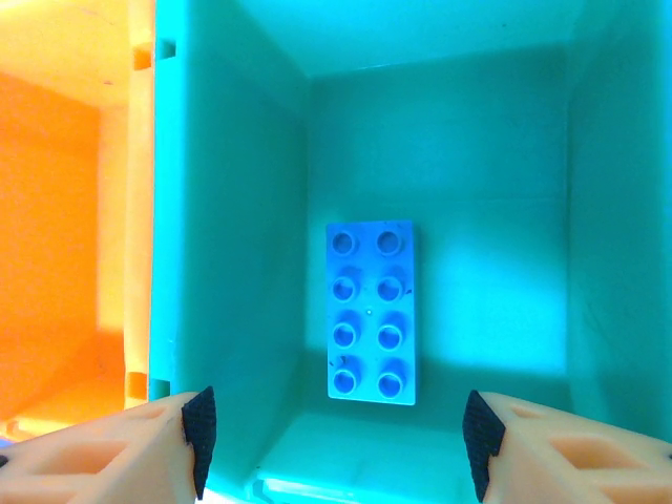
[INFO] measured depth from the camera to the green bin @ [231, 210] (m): 0.13
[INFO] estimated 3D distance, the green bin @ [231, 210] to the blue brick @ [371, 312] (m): 0.06
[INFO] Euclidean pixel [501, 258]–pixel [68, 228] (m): 0.20
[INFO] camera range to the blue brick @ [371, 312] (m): 0.14
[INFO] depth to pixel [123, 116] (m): 0.21
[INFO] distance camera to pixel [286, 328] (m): 0.16
